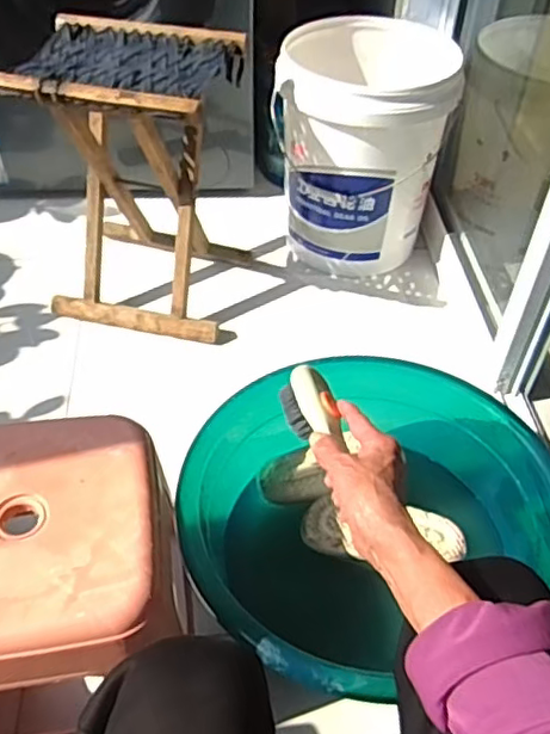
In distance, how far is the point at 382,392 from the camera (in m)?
0.944

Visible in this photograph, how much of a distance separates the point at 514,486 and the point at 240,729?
58.0 centimetres

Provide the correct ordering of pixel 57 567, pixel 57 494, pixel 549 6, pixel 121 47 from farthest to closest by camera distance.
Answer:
pixel 549 6 → pixel 121 47 → pixel 57 494 → pixel 57 567

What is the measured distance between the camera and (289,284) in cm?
131.7

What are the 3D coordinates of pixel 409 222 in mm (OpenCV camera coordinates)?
(254, -270, 1317)

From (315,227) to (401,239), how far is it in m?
0.167

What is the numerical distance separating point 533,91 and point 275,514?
882mm

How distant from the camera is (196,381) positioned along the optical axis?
1.139 metres

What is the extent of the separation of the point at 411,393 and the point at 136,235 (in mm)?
705

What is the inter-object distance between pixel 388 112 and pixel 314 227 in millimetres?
285

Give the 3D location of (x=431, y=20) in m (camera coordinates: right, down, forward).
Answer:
(0.287, -0.632, 1.309)

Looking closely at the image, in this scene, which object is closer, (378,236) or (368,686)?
(368,686)

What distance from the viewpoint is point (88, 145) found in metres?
1.067

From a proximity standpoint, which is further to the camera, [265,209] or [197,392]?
[265,209]

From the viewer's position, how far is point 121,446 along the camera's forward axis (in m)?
0.669

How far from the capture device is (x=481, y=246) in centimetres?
133.4

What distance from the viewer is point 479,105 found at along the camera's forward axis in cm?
124.7

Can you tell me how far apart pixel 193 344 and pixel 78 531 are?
2.046 ft

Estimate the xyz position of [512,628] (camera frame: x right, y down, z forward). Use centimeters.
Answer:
(13.7, 15.0, 38.6)

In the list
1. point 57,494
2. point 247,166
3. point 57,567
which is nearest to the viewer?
point 57,567

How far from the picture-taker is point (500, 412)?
87.2cm

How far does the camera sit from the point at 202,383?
3.726ft

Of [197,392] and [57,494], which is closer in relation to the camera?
[57,494]
